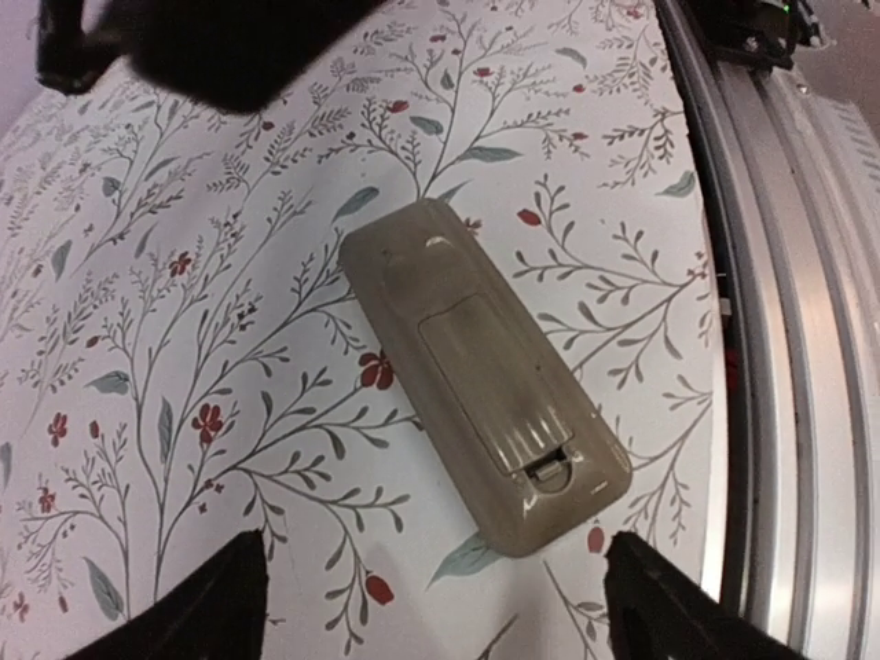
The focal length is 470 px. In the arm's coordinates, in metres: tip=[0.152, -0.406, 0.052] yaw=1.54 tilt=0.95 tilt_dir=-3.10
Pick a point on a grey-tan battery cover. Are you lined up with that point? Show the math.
Grey-tan battery cover: at (536, 461)
Going straight down, the gripper lands at: (453, 560)
Offset right in the image ≈ 0.025 m
Offset up in the image ≈ 0.027 m
Image right, in the arm's axes = (cos(yaw), sin(yaw)) = (cos(1.54), sin(1.54)) = (0.031, 1.000)
Image up, in the arm's axes = (-sin(yaw), cos(yaw)) = (-1.000, 0.031)
Move = offset right × image right + offset up × image up = 0.025 × (0.031, 1.000) + 0.027 × (-1.000, 0.031) = (-0.026, 0.026) m
New position = tip + move = (0.152, -0.406) + (-0.026, 0.026) = (0.126, -0.380) m
Length of the move = √((-0.026)² + 0.026²) = 0.037 m
Lined up (within 0.02 m)? 0.037 ≥ 0.02, so no
